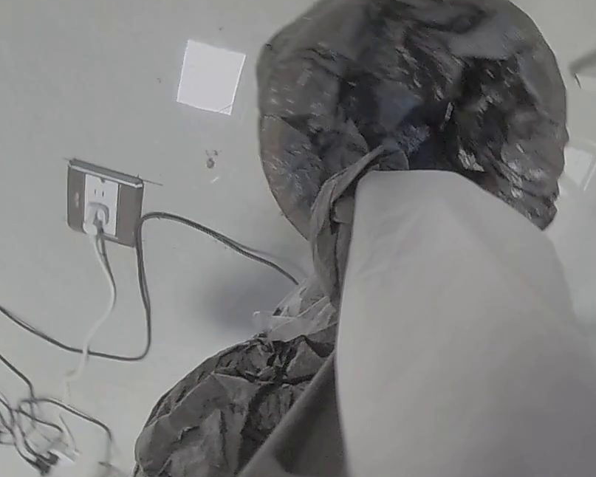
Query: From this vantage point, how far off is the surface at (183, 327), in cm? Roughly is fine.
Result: Looks like 69 cm.
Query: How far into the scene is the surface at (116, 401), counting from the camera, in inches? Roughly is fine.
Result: Close to 32 in.
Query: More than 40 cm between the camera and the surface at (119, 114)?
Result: yes
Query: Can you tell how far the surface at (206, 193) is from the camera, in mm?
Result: The camera is 554 mm from the surface at (206, 193).
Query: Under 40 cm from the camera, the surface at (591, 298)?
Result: no
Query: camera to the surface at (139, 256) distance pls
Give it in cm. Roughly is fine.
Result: 61 cm.
